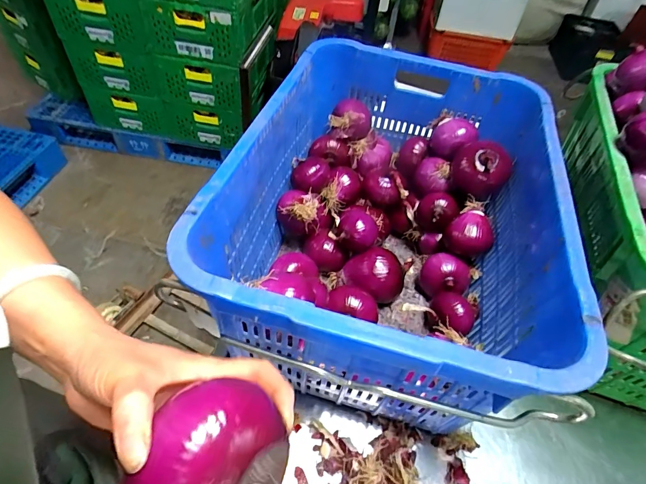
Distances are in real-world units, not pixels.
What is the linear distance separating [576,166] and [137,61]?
152.9 centimetres

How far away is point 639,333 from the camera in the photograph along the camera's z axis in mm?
468

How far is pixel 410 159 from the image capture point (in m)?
0.77

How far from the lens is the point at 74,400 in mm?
259

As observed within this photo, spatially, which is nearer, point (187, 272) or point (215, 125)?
point (187, 272)

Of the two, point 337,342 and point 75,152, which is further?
point 75,152

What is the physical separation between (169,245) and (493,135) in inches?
23.55

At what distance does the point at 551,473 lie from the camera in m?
0.54

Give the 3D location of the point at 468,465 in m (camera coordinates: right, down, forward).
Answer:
(0.203, 0.313, 0.541)

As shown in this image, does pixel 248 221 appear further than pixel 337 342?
Yes

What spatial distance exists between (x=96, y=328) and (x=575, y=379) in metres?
0.38

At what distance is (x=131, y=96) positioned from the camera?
163.0 centimetres

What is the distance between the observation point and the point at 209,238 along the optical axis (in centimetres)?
45.1

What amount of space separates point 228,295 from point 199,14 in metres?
1.30

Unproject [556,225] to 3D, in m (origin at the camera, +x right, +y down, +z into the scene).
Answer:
(0.284, -0.020, 0.470)

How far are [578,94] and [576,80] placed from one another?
3.6 centimetres

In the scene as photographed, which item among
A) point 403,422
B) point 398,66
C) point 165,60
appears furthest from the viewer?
point 165,60

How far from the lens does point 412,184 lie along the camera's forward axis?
2.430 feet

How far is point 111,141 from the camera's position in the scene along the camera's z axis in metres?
1.84

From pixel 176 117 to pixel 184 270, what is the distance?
153.2 centimetres

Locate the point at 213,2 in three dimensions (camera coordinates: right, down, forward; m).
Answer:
(-0.363, -0.793, 1.278)

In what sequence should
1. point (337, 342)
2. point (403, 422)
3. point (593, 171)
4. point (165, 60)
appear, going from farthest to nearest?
point (165, 60) > point (593, 171) > point (403, 422) > point (337, 342)

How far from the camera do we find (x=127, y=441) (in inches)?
7.44
